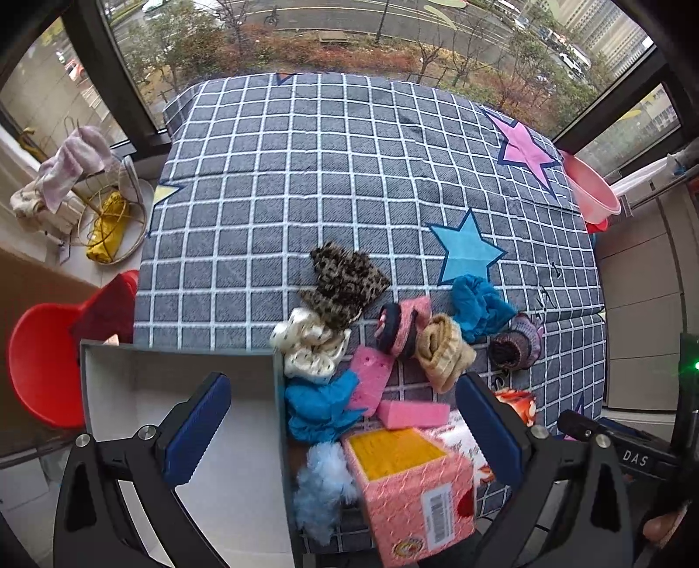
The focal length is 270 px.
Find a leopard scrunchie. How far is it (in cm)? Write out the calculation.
Position in the image: (345, 284)
Endpoints: (310, 251), (365, 309)
Apparent size = sqrt((365 - 310)^2 + (309 - 251)^2) = 80 px
Actual size: about 8.3 cm
Distance from the camera = focal length * actual size / apparent size = 270 * 8.3 / 80 = 28.0 cm
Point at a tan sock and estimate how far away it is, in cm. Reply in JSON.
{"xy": [444, 350], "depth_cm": 24.8}
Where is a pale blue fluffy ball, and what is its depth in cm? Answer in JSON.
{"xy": [320, 485], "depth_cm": 20.1}
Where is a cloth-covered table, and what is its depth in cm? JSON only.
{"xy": [350, 174], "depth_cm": 32.7}
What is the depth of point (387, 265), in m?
0.315
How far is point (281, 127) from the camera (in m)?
0.329
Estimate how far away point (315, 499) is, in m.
0.211
